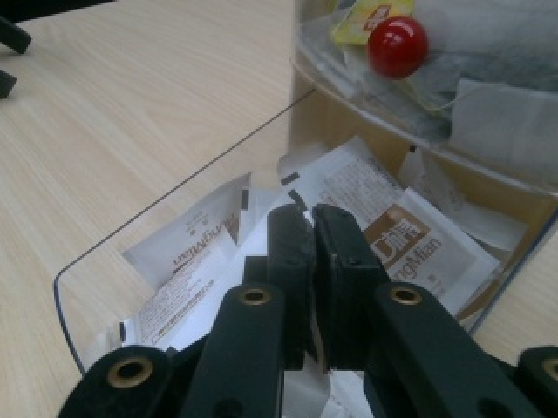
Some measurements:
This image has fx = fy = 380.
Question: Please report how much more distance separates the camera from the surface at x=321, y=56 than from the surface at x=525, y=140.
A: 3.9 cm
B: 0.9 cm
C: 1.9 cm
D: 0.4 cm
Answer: A

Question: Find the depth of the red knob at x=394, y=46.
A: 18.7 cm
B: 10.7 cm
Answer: B

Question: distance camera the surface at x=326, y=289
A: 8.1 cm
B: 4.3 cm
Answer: A

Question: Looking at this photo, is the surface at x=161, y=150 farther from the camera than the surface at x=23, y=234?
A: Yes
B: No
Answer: A

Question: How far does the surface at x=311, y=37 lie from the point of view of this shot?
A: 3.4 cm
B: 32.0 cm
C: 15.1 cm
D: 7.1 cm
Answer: C

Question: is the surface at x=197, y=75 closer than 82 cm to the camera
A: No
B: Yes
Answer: B

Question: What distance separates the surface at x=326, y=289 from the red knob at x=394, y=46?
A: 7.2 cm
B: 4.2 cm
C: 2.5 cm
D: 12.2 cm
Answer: A

